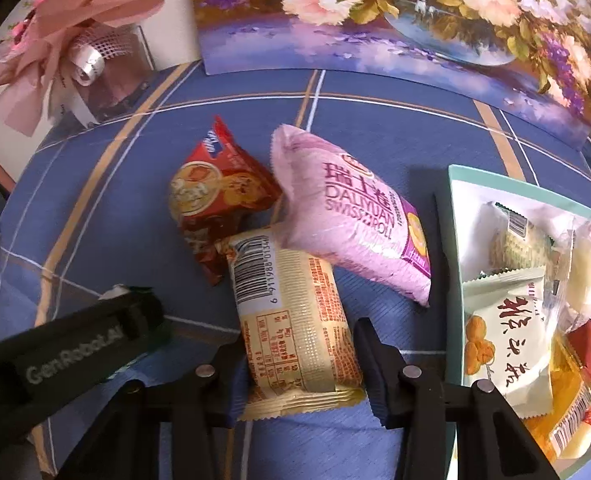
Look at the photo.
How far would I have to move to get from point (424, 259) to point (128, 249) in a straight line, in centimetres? 19.4 cm
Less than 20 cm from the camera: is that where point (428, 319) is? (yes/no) yes
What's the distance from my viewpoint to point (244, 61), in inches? 10.1 in
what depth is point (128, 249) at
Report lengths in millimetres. 164 mm
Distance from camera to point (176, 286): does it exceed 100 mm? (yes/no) yes
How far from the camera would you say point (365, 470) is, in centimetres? 8.9 cm
